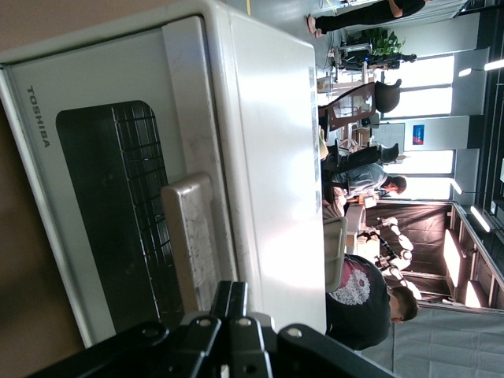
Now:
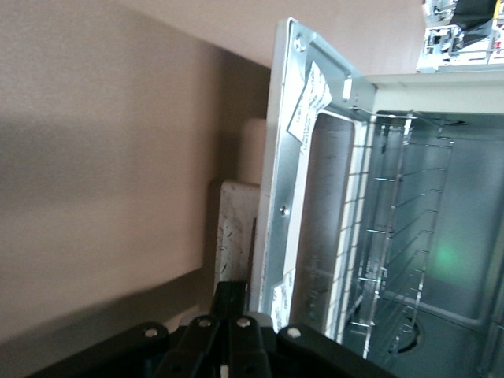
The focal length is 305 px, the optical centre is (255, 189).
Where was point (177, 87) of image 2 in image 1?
out of view
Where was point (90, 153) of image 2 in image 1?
out of view
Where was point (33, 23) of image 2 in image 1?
out of view
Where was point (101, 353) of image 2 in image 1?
on the gripper
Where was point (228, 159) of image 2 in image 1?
out of view
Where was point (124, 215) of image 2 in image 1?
out of view
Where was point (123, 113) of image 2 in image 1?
out of view
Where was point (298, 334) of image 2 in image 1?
on the gripper
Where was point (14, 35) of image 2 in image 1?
out of view
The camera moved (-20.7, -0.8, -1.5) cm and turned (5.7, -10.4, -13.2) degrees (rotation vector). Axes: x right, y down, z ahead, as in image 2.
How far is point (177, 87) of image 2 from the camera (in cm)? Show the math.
In image 1: out of view, so can't triangulate
Depth by eye ≈ 14.4 cm
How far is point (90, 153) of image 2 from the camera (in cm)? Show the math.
In image 1: out of view, so can't triangulate
Depth by eye ≈ 11.7 cm
